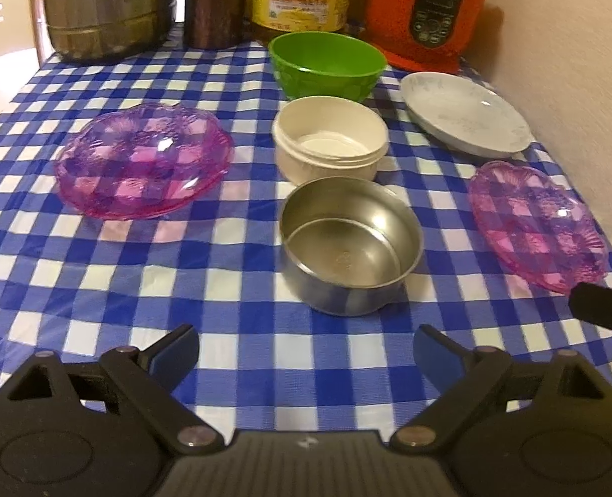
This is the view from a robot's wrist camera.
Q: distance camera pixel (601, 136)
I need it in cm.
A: ~38.8 cm.
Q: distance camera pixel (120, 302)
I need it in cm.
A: ~27.2 cm.
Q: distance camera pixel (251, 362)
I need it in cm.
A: ~25.8 cm.
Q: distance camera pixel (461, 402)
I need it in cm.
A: ~7.0 cm.
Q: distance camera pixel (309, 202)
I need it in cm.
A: ~32.1 cm.
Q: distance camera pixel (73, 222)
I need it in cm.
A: ~31.2 cm.
